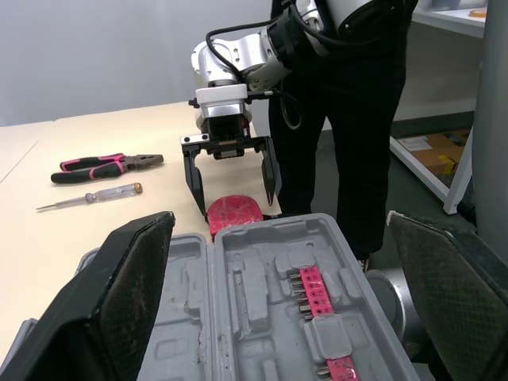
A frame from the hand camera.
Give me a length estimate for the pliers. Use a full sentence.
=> At its longest, the pliers measures roughly 15.4 centimeters.
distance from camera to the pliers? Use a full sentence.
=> In camera coordinates, the pliers has a depth of 43.7 centimeters.
